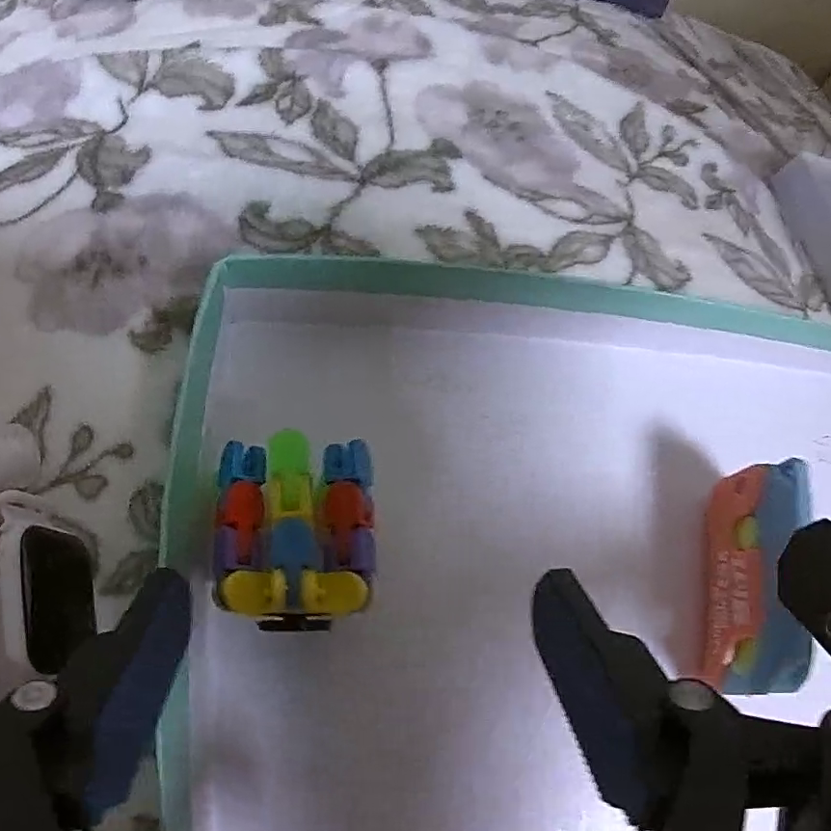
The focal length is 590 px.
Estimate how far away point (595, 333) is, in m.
0.185
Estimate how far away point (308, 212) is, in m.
0.194
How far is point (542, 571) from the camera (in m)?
0.161
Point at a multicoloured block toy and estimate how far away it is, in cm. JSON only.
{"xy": [292, 564], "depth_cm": 11.7}
